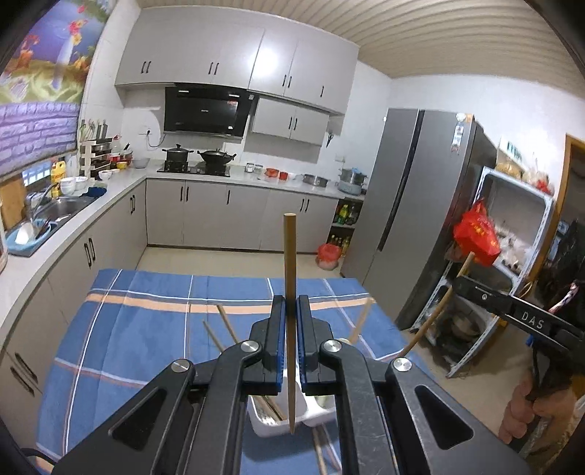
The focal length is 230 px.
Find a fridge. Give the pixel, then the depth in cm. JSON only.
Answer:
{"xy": [413, 219], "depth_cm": 145.4}

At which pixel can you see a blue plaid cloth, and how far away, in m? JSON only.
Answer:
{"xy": [139, 329], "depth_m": 0.363}

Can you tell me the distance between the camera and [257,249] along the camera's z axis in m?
2.37

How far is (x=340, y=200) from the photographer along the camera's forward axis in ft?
8.10

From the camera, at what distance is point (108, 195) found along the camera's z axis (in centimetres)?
103.0

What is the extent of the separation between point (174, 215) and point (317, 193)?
1.44m

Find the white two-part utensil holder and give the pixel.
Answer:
[272, 420]

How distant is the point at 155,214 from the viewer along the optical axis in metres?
1.84

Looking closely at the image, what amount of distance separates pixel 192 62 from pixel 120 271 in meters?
2.03

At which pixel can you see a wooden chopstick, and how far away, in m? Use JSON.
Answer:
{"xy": [290, 263], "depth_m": 0.113}

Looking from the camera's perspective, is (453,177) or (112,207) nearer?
(112,207)

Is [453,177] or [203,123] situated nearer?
[453,177]

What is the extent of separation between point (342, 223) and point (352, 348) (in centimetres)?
258.1

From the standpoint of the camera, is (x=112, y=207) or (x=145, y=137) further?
(x=145, y=137)

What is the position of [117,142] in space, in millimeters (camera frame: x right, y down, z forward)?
(-1736, -1008, 1569)

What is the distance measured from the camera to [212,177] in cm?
190.1

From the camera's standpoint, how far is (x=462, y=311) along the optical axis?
142.0 cm

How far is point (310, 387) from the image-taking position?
0.07m

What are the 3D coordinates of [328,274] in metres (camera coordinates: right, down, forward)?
(0.381, 0.322, 2.305)

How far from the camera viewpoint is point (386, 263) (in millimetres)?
1701

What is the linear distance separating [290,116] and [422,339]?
245.9 centimetres
